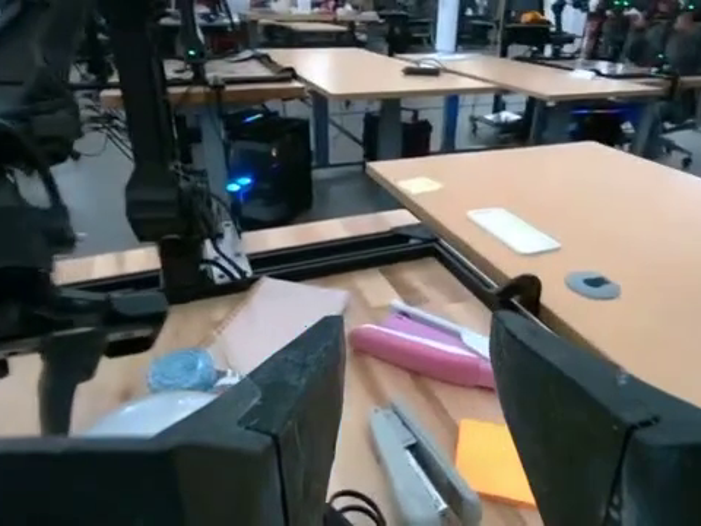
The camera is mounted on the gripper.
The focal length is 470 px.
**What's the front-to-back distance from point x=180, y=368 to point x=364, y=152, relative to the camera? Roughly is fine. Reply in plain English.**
Roughly 2.92 m.

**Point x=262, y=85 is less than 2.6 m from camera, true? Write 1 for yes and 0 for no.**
1

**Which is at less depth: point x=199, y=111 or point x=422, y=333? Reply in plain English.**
Point x=422, y=333 sits closer.

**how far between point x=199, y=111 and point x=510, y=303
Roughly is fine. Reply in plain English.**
Just about 1.74 m.

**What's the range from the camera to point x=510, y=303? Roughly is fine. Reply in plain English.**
About 0.58 m.

